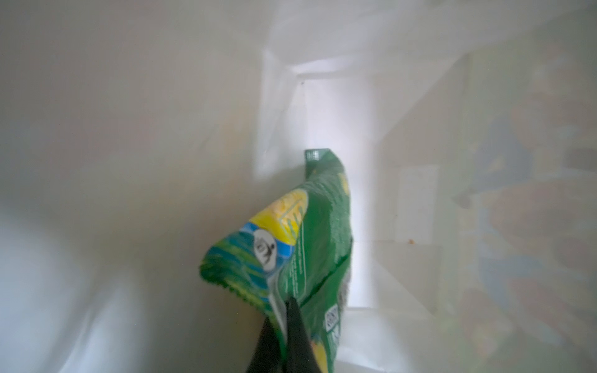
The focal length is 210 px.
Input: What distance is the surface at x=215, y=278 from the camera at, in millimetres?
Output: 73
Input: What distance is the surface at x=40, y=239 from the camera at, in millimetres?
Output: 68
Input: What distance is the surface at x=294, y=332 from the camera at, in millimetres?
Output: 71
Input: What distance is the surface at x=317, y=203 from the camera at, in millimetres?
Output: 123
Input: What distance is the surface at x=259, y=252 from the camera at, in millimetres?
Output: 77
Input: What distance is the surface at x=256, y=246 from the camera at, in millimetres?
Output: 77
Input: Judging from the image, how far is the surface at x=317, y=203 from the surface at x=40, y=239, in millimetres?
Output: 112
